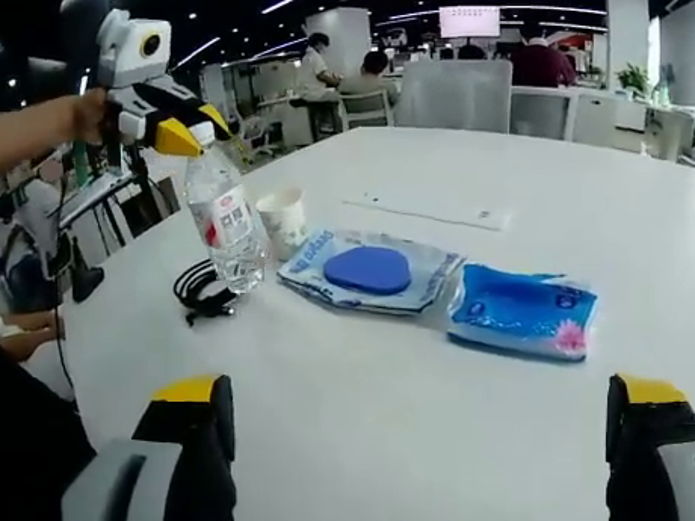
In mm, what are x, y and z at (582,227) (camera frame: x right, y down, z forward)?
(364, -48, 404)

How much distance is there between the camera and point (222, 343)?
0.356 metres

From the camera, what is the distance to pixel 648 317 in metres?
0.240

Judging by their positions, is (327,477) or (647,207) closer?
(327,477)

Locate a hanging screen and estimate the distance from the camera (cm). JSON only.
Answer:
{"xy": [469, 21], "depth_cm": 221.3}

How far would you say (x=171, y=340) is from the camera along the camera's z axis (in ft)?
1.223

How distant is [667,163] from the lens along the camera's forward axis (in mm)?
581

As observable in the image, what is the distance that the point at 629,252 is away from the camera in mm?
332

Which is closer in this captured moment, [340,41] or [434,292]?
[434,292]

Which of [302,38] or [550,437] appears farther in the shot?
[302,38]

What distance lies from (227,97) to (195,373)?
6.316m

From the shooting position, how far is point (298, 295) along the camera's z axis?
15.98 inches

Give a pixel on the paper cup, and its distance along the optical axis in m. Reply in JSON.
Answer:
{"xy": [283, 219], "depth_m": 0.426}

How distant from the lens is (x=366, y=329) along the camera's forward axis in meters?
0.339

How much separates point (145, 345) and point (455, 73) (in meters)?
1.242

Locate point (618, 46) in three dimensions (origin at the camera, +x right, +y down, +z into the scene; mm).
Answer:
(3742, -3136, 2571)

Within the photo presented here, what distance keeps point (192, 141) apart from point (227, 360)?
0.229 metres

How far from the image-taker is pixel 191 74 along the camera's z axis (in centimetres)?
496.5

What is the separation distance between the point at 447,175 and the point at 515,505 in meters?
0.619

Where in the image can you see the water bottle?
(222, 221)

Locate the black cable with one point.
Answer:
(204, 290)
